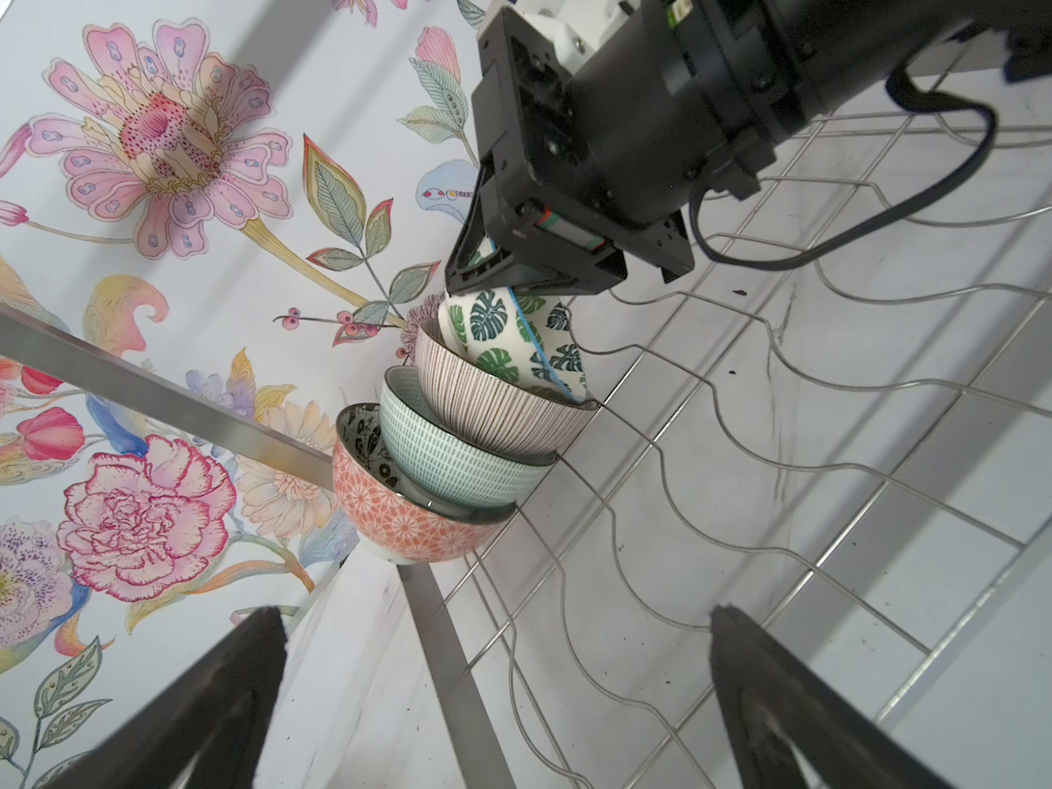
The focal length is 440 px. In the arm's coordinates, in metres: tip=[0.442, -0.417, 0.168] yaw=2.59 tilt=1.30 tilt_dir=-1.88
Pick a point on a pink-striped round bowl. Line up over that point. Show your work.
Pink-striped round bowl: pixel (510, 420)
Where the gripper would land: (703, 710)
Error right in the image ≈ -0.038 m
Error up in the image ≈ 0.109 m
Image right, in the arm's axes = (cos(yaw), sin(yaw)) = (cos(2.59), sin(2.59)) = (-0.852, 0.524)
Image up, in the arm's axes = (-sin(yaw), cos(yaw)) = (-0.524, -0.852)
Move = error right × image right + error up × image up = -0.038 × (-0.852, 0.524) + 0.109 × (-0.524, -0.852) = (-0.025, -0.113) m
Goal = tip + move = (0.442, -0.417) + (-0.025, -0.113) = (0.417, -0.530) m
Length of the move = √((-0.025)² + (-0.113)²) = 0.116 m
Lined up before moving (within 0.02 m)? 0.116 ≥ 0.02, so no
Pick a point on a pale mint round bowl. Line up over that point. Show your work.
Pale mint round bowl: pixel (466, 475)
Where the gripper would land: (703, 710)
Error right in the image ≈ -0.066 m
Error up in the image ≈ 0.092 m
Image right, in the arm's axes = (cos(yaw), sin(yaw)) = (cos(2.59), sin(2.59)) = (-0.852, 0.524)
Image up, in the arm's axes = (-sin(yaw), cos(yaw)) = (-0.524, -0.852)
Move = error right × image right + error up × image up = -0.066 × (-0.852, 0.524) + 0.092 × (-0.524, -0.852) = (0.008, -0.113) m
Goal = tip + move = (0.442, -0.417) + (0.008, -0.113) = (0.450, -0.530) m
Length of the move = √(0.008² + (-0.113)²) = 0.113 m
Lined up before moving (within 0.02 m)? 0.113 ≥ 0.02, so no
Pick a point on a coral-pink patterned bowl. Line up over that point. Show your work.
Coral-pink patterned bowl: pixel (409, 532)
Where the gripper would land: (703, 710)
Error right in the image ≈ -0.100 m
Error up in the image ≈ 0.073 m
Image right, in the arm's axes = (cos(yaw), sin(yaw)) = (cos(2.59), sin(2.59)) = (-0.852, 0.524)
Image up, in the arm's axes = (-sin(yaw), cos(yaw)) = (-0.524, -0.852)
Move = error right × image right + error up × image up = -0.100 × (-0.852, 0.524) + 0.073 × (-0.524, -0.852) = (0.047, -0.115) m
Goal = tip + move = (0.442, -0.417) + (0.047, -0.115) = (0.489, -0.532) m
Length of the move = √(0.047² + (-0.115)²) = 0.124 m
Lined up before moving (within 0.02 m)? 0.124 ≥ 0.02, so no
